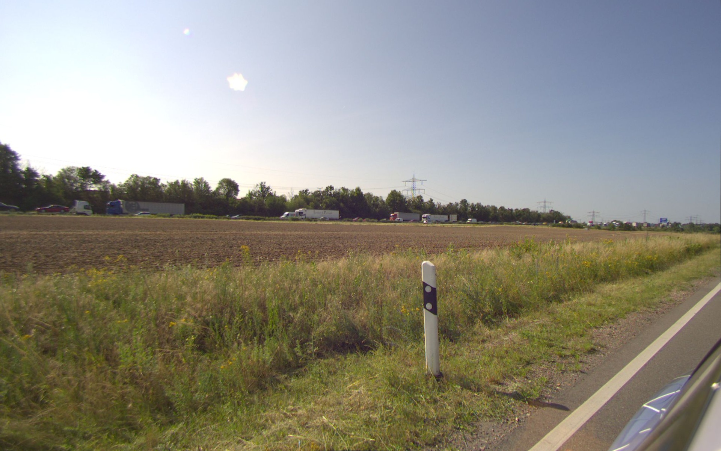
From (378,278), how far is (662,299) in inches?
225

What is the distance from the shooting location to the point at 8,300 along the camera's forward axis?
4245mm

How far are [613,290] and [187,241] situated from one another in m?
14.1

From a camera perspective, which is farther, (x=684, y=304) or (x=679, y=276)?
(x=679, y=276)

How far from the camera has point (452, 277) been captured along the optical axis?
26.6ft

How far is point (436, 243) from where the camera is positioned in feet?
62.1

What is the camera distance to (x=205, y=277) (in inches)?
218

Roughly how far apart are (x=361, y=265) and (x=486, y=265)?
3.18 m

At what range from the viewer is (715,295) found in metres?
8.18

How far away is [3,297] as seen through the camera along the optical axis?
440 centimetres

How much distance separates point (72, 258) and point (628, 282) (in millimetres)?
14118

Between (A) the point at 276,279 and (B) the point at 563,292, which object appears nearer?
(A) the point at 276,279

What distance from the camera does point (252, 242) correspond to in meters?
15.3

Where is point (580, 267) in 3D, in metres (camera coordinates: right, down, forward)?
(6.53, 1.28, 10.83)

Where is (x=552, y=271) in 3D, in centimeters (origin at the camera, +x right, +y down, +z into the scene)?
(485, 120, 917)

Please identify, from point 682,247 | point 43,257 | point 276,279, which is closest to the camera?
point 276,279

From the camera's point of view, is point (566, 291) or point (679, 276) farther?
point (679, 276)

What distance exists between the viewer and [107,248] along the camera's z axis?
11.5 meters

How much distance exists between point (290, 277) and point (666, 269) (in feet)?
48.9

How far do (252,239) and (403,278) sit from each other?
11208 mm

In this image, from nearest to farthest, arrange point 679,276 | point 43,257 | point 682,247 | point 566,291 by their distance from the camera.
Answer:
point 566,291
point 43,257
point 679,276
point 682,247

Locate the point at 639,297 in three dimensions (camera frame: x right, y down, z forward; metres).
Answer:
(5.62, 1.45, 7.38)

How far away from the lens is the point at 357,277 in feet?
21.7
